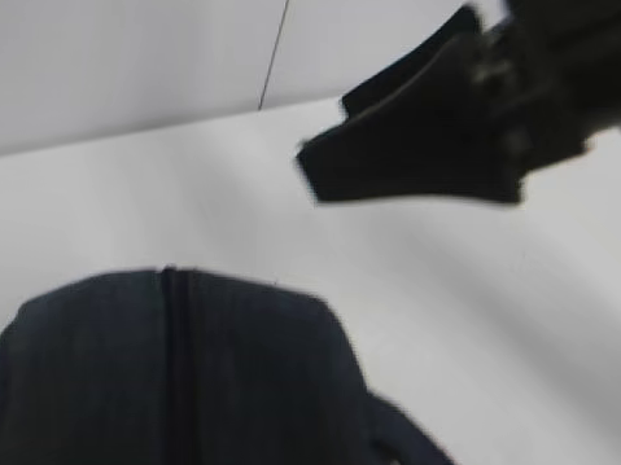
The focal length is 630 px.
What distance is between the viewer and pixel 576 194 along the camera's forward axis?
1.742 feet

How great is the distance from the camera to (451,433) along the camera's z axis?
14.60 inches

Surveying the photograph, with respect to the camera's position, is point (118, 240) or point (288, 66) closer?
point (118, 240)

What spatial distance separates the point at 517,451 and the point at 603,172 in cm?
29.2

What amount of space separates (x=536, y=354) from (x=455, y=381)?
0.07 meters

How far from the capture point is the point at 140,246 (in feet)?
1.33

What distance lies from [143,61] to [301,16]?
13.7 centimetres

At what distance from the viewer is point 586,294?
0.46 metres

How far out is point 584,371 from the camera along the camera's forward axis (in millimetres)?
424

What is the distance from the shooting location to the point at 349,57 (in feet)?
1.95

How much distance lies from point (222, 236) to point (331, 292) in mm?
82

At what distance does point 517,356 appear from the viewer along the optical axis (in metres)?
0.41

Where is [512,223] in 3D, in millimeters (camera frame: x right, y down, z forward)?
(154, -7, 484)

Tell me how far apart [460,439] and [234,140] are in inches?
10.26

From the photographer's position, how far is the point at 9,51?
40.2cm

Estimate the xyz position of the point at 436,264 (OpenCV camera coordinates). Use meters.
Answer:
(0.087, 0.022, 0.437)

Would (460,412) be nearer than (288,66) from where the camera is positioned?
Yes

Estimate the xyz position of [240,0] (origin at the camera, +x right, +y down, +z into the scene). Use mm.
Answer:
(-53, -176, 485)

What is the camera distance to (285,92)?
58.1 cm

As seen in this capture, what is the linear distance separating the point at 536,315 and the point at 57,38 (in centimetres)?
36.7
